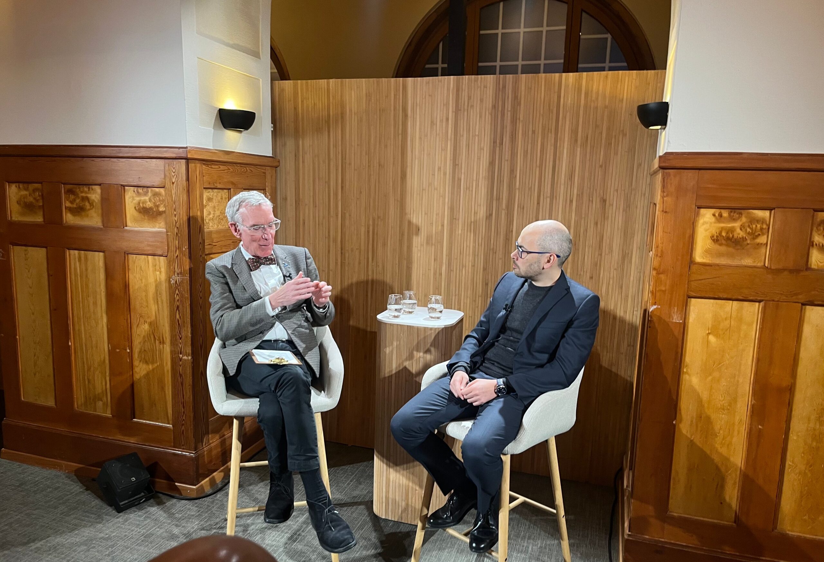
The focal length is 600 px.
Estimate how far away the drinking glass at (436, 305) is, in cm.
281.6
